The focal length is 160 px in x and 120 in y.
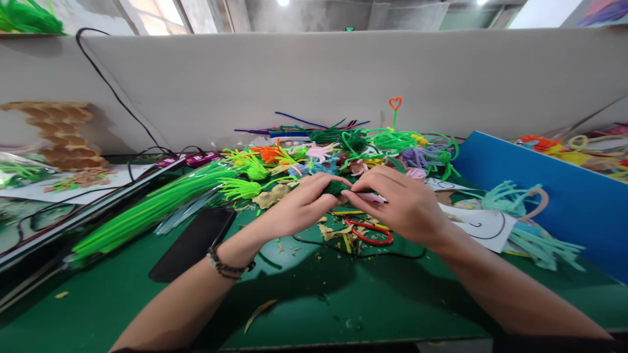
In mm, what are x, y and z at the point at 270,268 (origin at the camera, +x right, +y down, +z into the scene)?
(-64, 204, 257)

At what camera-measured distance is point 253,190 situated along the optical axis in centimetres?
37.8

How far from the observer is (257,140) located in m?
0.555

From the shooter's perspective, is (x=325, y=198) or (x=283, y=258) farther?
(x=283, y=258)

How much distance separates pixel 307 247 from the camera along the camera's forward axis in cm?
28.7

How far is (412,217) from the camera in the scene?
13.0 centimetres

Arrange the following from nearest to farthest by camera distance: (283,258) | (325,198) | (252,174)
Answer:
(325,198) < (283,258) < (252,174)

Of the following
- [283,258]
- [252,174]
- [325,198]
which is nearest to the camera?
[325,198]

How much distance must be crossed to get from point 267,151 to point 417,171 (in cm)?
40.7

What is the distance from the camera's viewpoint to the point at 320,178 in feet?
0.610

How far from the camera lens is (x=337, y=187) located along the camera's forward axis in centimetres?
18.2

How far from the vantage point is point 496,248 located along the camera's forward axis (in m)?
0.267

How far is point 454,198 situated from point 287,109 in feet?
5.180

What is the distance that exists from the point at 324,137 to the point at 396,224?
385 millimetres

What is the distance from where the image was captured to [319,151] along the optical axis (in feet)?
1.410

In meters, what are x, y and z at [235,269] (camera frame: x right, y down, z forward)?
(-0.077, 0.130, 0.161)

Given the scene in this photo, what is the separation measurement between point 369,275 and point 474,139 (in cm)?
55.0

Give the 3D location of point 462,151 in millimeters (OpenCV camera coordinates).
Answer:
(467, -97, 474)

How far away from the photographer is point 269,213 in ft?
0.526

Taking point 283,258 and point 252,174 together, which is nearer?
point 283,258

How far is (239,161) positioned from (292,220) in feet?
1.345

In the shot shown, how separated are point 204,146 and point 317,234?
611mm
